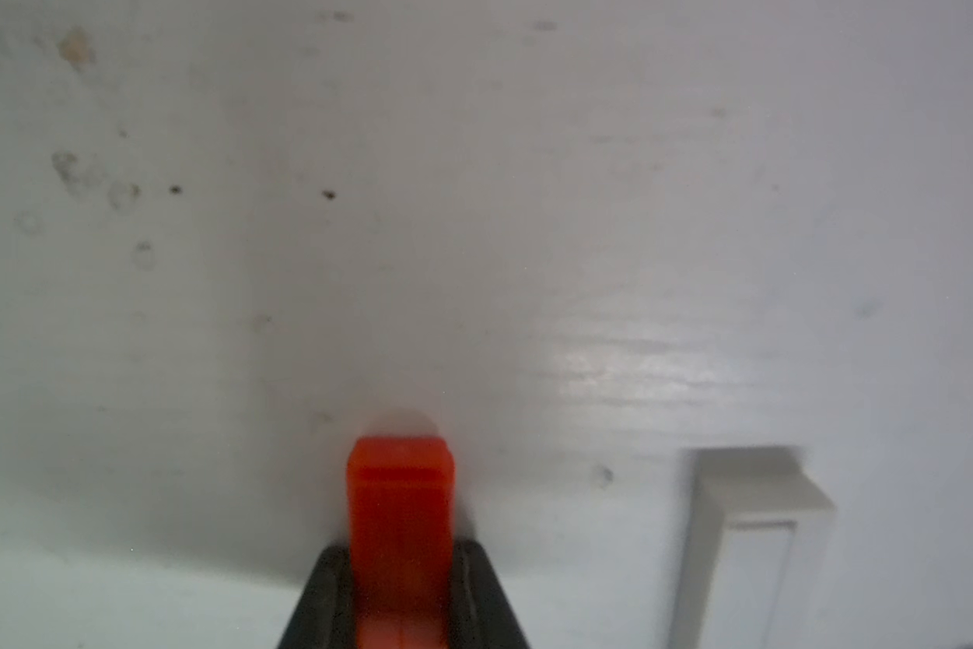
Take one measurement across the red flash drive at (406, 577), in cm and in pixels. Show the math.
True size ≈ 1.5 cm
Edges: (354, 577), (448, 578)
Apparent size = √((448 - 354)² + (578 - 577)²) = 94 px
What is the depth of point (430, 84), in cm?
6.1
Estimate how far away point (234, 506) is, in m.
0.085
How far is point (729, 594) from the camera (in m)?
0.083
